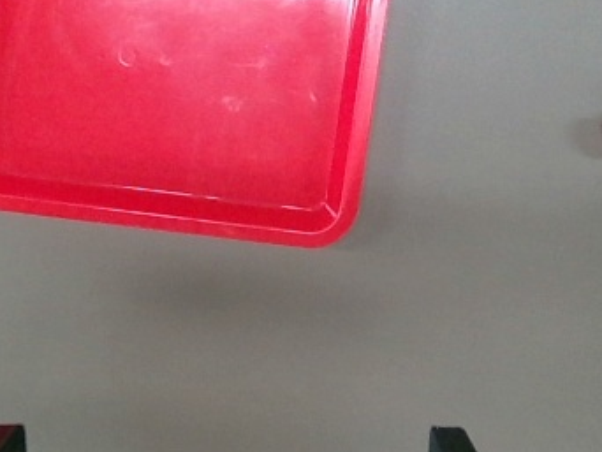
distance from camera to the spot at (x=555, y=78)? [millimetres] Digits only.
553

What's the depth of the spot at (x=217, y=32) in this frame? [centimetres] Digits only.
53.1

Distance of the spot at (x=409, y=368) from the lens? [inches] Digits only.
24.0

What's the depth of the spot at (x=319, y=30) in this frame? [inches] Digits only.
21.1

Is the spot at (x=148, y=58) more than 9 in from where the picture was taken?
yes

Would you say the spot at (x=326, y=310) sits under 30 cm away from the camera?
no

